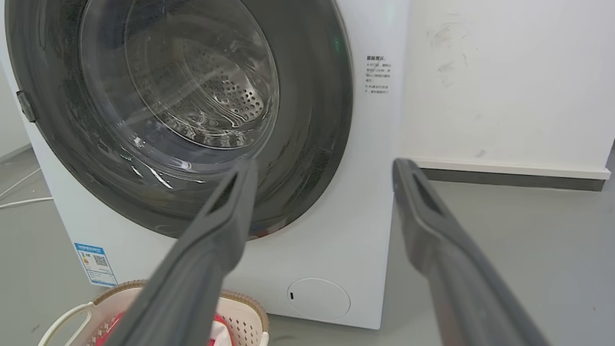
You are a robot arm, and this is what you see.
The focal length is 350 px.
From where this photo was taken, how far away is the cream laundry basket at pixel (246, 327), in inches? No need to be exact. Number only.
23
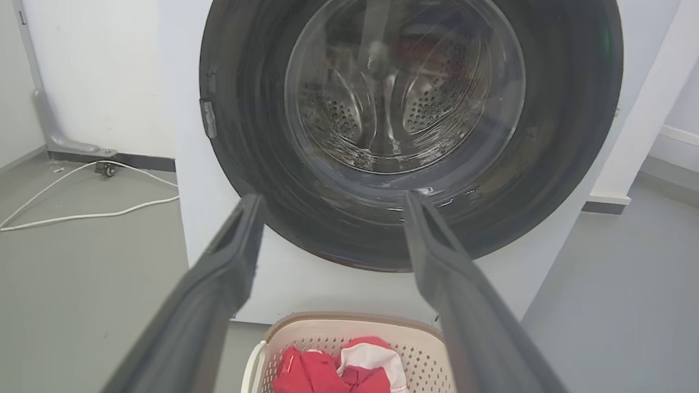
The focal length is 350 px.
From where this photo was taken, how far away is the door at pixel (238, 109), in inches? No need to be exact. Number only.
17
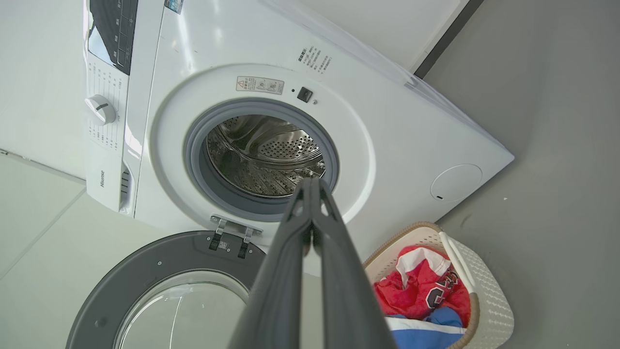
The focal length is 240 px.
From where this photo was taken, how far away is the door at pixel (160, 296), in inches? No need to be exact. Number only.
20
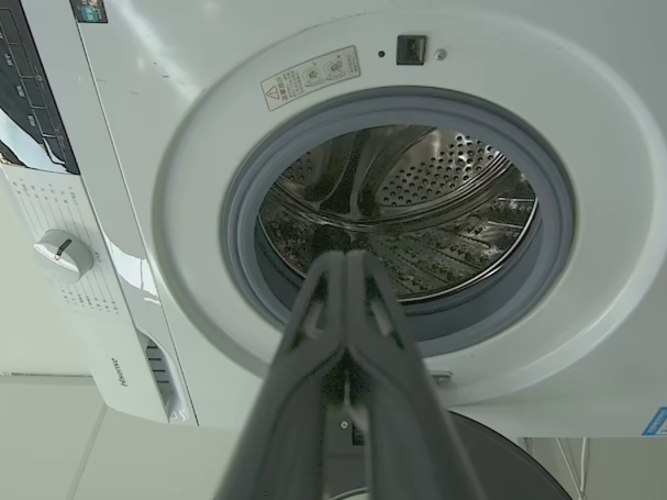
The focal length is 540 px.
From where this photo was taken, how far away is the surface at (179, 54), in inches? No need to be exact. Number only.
16
